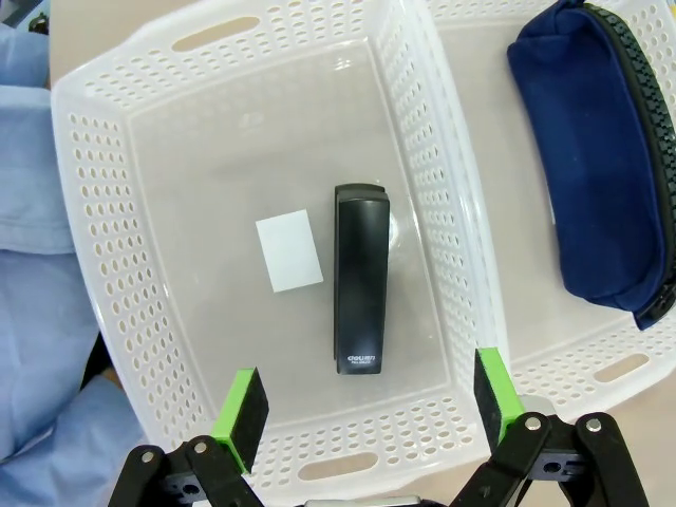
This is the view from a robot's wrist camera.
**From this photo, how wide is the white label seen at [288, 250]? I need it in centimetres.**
~3.4 cm

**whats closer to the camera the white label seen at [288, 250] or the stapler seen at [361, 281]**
The stapler

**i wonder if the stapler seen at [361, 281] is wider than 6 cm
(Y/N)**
N

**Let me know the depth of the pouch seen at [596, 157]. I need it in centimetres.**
~20.1 cm

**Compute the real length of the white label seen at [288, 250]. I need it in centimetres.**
~5.0 cm

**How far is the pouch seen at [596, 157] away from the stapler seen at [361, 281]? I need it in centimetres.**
~17.0 cm

